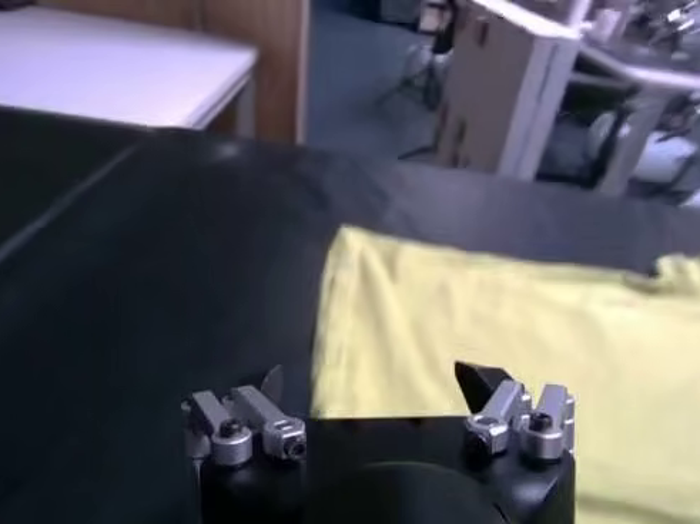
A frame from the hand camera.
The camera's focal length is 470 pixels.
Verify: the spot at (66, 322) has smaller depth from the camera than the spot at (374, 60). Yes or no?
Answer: yes
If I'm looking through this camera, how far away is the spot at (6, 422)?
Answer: approximately 10.8in
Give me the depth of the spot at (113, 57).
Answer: approximately 34.3in
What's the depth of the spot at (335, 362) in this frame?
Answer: approximately 13.3in
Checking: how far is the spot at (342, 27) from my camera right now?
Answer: approximately 208.5in
